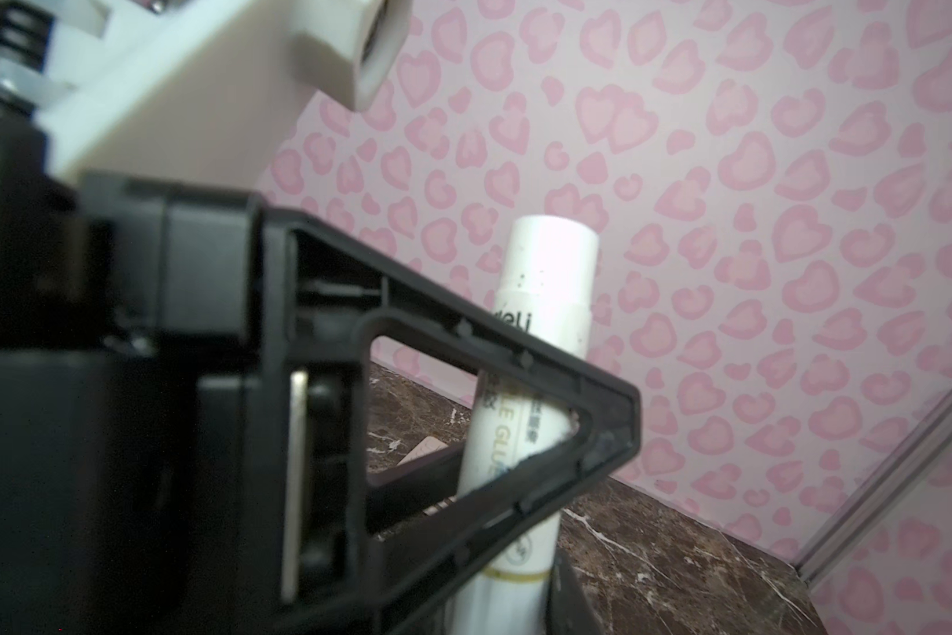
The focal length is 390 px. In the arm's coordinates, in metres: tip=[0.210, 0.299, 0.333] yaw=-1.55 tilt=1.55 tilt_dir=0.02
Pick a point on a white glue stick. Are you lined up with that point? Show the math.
White glue stick: at (542, 298)
Going straight down, the gripper lands at: (486, 544)
Gap right in the picture ≈ -0.004 m
Gap up in the picture ≈ 0.021 m
Picture right, in the arm's axes = (cos(yaw), sin(yaw)) = (cos(-1.55), sin(-1.55)) = (0.021, -1.000)
Picture up, in the arm's axes = (-sin(yaw), cos(yaw)) = (1.000, 0.021)
Move = gap right * picture right + gap up * picture up = -0.004 * (0.021, -1.000) + 0.021 * (1.000, 0.021) = (0.021, 0.004) m
Target = tip + move = (0.210, 0.299) + (0.021, 0.004) = (0.231, 0.303) m
Distance to move = sqrt(0.021^2 + 0.004^2) = 0.021 m
Lined up (within 0.02 m)? 0.021 >= 0.02, so no
